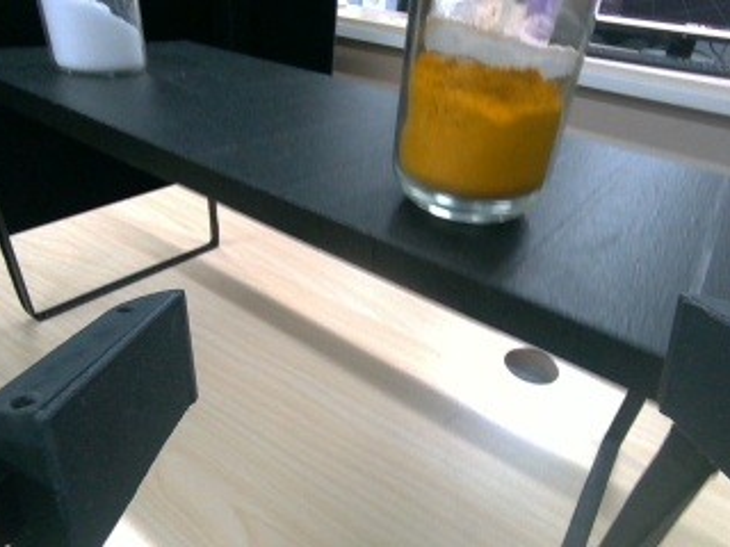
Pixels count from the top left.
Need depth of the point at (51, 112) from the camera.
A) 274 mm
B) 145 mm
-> A)
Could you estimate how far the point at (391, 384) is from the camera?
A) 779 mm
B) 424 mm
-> B)
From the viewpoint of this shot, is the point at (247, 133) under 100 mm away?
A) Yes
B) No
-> B)
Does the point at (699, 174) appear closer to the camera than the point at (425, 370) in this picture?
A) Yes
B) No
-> A)
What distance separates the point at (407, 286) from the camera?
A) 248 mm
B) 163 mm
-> B)
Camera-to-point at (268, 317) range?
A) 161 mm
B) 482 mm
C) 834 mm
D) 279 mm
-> B)
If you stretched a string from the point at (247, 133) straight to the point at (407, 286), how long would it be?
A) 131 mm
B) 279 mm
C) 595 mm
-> A)
